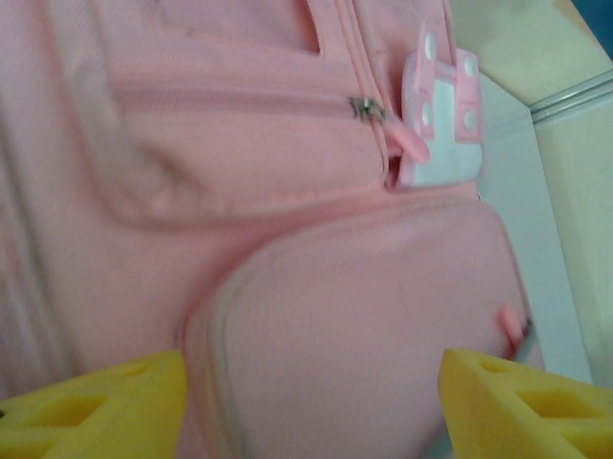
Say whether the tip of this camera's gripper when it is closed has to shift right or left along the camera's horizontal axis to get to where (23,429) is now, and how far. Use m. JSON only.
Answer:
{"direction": "left", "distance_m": 0.047}

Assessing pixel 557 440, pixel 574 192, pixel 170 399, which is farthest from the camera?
pixel 574 192

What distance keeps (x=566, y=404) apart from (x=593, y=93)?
751 mm

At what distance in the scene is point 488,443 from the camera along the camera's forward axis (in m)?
0.07

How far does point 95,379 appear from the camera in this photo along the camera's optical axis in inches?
2.99

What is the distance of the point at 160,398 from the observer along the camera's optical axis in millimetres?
80

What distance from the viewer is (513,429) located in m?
0.06

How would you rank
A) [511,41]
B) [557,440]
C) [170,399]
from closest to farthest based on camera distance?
[557,440] → [170,399] → [511,41]

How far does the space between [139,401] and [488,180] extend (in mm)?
498

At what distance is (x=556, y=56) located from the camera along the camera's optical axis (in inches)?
21.85

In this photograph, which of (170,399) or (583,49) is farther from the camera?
(583,49)

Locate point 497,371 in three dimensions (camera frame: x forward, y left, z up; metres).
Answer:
(0.078, -0.040, -0.030)

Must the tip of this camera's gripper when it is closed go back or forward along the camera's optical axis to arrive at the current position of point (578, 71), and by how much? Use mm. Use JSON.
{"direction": "forward", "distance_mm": 504}

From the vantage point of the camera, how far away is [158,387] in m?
0.08

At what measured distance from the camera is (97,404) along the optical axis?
0.235ft

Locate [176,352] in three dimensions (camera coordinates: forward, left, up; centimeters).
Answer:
(9.0, 3.1, -3.0)

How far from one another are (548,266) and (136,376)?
62.7 centimetres

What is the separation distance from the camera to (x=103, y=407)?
6.7 cm

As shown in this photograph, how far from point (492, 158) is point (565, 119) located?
0.28 meters

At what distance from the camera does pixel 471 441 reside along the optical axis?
0.08 m

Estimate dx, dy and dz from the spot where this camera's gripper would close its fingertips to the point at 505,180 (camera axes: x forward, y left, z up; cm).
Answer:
(42.8, -27.5, 10.3)

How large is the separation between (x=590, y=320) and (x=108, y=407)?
75.4 centimetres

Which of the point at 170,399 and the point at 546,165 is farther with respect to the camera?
the point at 546,165

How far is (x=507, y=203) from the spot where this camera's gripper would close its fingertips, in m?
0.50

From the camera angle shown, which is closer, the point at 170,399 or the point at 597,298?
the point at 170,399

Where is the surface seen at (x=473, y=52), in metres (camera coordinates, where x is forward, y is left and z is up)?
(0.527, -0.235, 0.250)
